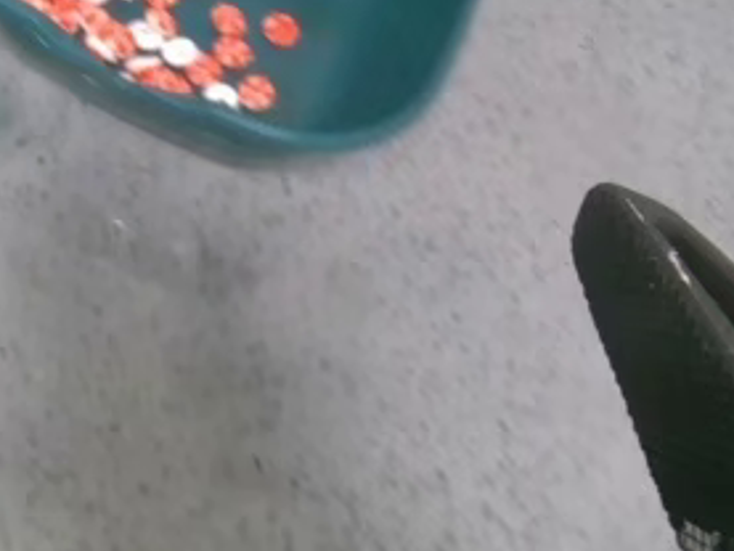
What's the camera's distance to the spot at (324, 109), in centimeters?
39 centimeters
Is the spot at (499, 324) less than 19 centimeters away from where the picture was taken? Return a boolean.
False
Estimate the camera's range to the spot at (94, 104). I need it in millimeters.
354 millimeters
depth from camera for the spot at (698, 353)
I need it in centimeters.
10 centimeters
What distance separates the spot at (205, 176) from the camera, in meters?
0.37 meters
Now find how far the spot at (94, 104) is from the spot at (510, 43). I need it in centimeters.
22 centimeters
